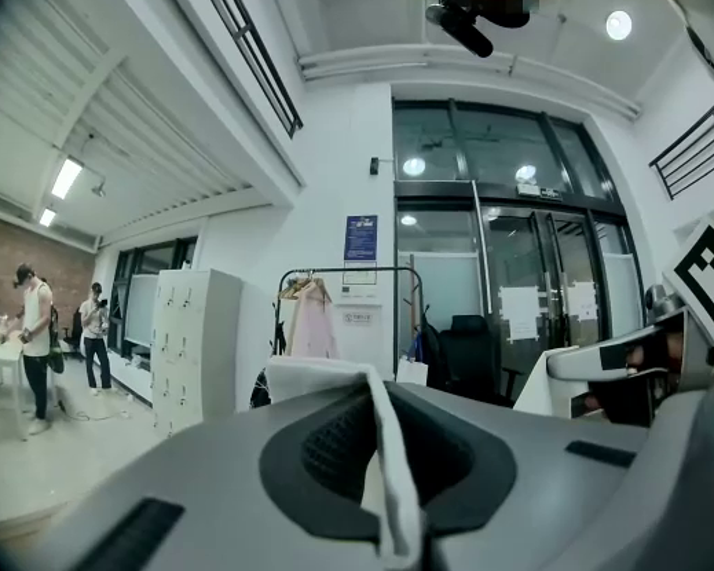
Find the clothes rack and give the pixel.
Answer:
(361,268)

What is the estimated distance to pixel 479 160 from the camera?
2.31 m

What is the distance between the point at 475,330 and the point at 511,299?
626 millimetres

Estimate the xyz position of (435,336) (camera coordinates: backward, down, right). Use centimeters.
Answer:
(-118.9, 31.2, 47.1)

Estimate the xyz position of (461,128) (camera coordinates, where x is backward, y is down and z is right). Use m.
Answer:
(-2.315, -2.255, 1.444)

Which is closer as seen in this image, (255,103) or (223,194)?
(255,103)

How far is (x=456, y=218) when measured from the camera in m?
2.23

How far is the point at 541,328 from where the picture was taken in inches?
67.38

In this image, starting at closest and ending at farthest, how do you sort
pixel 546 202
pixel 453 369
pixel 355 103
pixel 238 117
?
pixel 238 117, pixel 453 369, pixel 546 202, pixel 355 103

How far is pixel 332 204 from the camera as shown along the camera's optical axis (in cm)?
205.8

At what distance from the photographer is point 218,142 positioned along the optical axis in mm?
1239

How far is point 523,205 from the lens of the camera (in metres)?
1.96

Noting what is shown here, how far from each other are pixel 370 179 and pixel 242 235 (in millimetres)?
1559

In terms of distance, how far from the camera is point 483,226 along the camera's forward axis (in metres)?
1.97

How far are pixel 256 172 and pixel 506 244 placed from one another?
2633mm

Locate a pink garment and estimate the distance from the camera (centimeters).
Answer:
(310, 325), 127.7 centimeters

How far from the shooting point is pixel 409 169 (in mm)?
2487

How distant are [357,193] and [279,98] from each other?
159.4 cm

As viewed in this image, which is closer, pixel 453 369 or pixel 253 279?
pixel 453 369
